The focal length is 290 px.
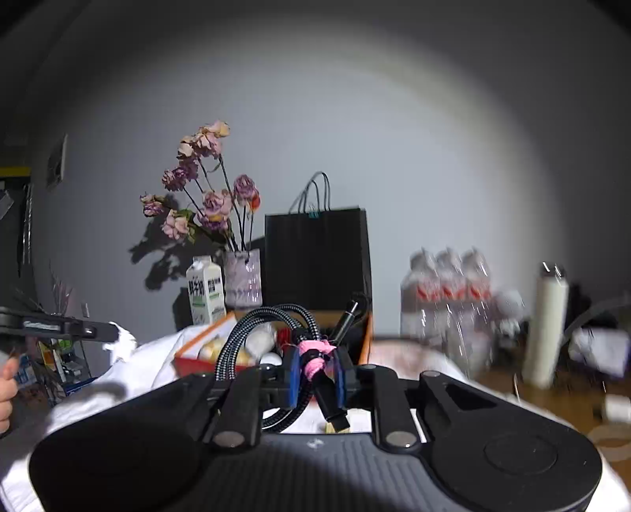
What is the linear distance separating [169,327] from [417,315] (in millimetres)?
915

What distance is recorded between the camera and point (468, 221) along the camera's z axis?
64.3 cm

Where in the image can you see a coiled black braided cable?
(232,349)

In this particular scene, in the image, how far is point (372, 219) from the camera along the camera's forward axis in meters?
0.725

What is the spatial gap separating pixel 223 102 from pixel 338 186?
51.0cm

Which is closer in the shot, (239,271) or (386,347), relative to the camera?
(386,347)

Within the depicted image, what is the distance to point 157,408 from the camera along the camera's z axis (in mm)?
63

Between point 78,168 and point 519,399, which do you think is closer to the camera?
point 519,399

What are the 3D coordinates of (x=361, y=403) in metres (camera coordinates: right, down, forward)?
(0.015, 0.041, 0.095)

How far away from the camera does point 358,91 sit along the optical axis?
0.668 meters

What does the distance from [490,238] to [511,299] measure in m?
0.161

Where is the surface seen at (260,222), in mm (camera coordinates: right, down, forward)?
(-165, -177, 829)

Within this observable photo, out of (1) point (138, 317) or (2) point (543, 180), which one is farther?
(1) point (138, 317)

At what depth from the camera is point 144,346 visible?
0.580 metres

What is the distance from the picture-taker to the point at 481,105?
56.8 cm

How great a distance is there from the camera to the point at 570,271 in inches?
21.98

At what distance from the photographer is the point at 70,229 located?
129.3 centimetres

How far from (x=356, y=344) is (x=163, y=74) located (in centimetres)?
128.3
